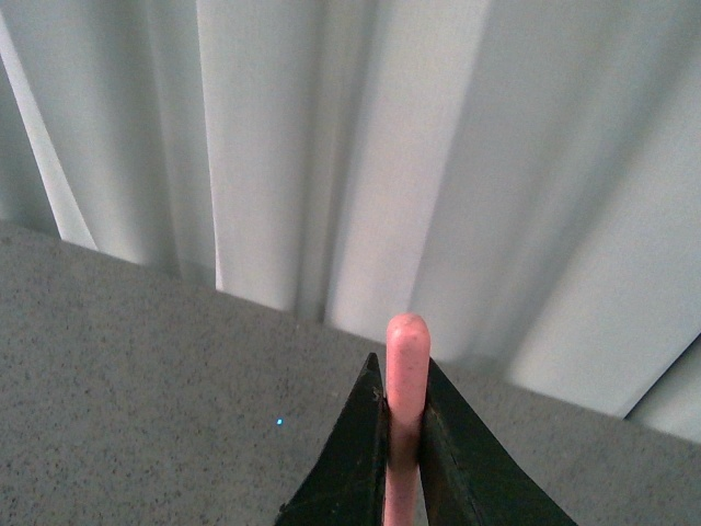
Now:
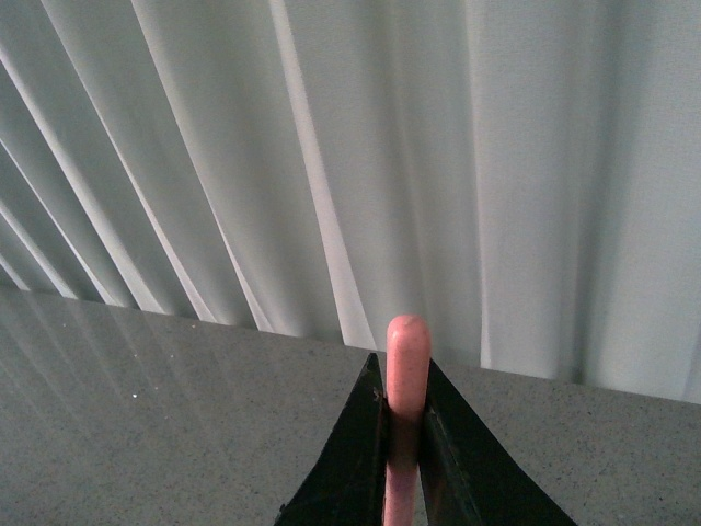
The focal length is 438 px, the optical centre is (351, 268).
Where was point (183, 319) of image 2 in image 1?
out of view
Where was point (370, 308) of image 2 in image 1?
[83, 196]
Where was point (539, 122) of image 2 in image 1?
out of view
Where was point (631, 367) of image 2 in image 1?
[356, 305]
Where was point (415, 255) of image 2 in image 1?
[150, 140]
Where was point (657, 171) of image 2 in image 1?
[391, 77]
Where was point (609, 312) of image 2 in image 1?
[342, 243]
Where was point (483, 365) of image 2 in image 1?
[217, 285]
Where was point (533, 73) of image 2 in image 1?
out of view
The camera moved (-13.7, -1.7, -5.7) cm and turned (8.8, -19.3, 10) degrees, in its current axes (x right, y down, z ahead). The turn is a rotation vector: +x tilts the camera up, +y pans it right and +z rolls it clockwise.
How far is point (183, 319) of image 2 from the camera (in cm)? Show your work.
Match in image 1: out of view, so can't triangulate
Depth ≈ 77.5 cm
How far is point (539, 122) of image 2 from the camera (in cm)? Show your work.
Match in image 1: out of view, so can't triangulate
Depth ≈ 35.4 cm
